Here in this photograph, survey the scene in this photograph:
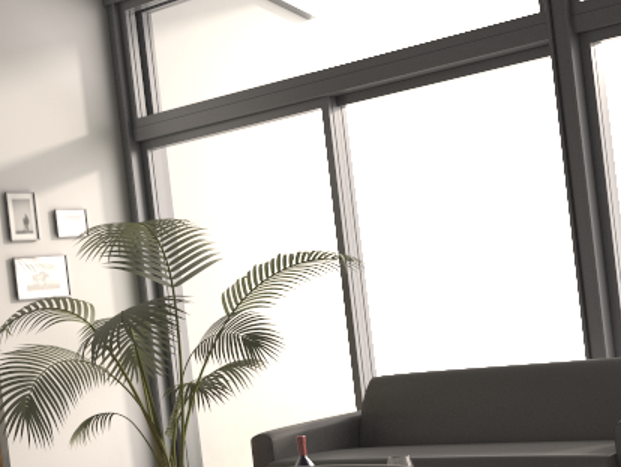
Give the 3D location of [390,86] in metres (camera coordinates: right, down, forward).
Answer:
(0.43, -0.78, 7.10)

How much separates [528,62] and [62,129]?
2.98 metres

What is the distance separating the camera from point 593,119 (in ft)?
20.3

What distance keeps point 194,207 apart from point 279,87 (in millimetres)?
1541

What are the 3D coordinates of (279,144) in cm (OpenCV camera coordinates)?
(-21, -62, 942)

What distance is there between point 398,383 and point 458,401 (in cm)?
41

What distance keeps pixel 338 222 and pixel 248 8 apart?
261 centimetres

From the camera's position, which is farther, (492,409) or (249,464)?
(249,464)

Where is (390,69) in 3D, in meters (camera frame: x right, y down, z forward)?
(0.42, -0.85, 6.94)

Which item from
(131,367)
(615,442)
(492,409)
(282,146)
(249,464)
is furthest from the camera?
(282,146)

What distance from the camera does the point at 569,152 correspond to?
619 centimetres

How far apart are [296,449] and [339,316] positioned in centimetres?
350

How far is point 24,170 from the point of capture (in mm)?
7866

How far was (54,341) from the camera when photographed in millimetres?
7856

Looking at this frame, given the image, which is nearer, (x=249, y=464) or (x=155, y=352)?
(x=155, y=352)

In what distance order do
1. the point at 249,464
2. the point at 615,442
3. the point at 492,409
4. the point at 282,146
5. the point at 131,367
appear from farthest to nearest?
the point at 282,146, the point at 249,464, the point at 131,367, the point at 492,409, the point at 615,442

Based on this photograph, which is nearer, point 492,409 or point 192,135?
point 492,409

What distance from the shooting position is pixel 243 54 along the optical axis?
9.27 meters

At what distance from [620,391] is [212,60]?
174 inches

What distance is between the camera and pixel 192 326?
28.3 feet

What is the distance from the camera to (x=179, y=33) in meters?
8.86

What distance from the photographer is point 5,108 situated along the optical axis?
25.7 ft

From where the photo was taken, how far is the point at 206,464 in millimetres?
8559
